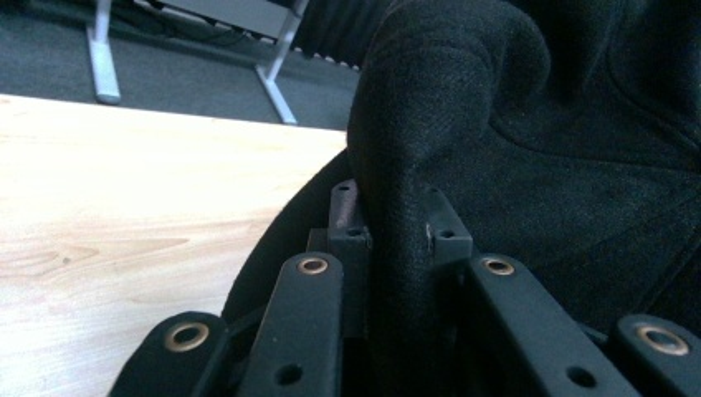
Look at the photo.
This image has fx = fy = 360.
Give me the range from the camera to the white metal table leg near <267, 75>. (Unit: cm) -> Relative to the camera, the white metal table leg near <267, 75> sits at a depth of 182.9 centimeters.
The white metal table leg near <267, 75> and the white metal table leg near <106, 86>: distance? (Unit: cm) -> Between the white metal table leg near <267, 75> and the white metal table leg near <106, 86>, the distance is 77.5 centimeters.
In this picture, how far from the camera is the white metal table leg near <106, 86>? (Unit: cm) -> The depth at the white metal table leg near <106, 86> is 122.0 centimeters.
